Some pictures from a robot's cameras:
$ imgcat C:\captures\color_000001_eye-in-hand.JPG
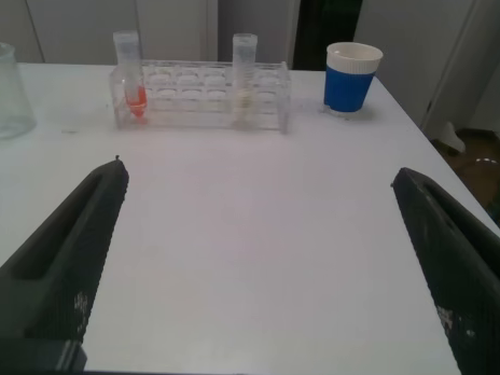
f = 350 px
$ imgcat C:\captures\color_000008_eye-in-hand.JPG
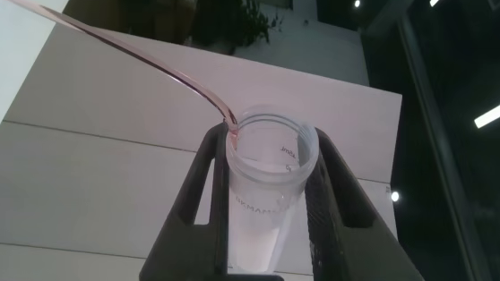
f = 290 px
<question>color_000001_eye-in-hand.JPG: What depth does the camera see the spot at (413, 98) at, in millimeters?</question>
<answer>Approximately 1606 millimetres.</answer>
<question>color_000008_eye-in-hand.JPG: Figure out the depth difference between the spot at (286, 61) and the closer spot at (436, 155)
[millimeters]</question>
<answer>616 millimetres, approximately.</answer>
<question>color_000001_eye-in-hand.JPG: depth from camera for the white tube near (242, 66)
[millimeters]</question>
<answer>Approximately 459 millimetres.</answer>
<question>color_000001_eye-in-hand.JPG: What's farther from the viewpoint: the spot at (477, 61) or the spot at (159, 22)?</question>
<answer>The spot at (477, 61) is deeper.</answer>
